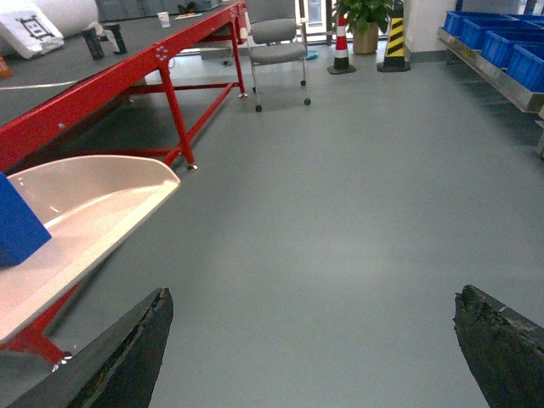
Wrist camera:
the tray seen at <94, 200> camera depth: 38.1 cm
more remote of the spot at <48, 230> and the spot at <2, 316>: The spot at <48, 230>
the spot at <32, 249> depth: 31.6 cm
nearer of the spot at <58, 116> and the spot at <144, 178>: The spot at <144, 178>
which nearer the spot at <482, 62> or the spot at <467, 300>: The spot at <467, 300>
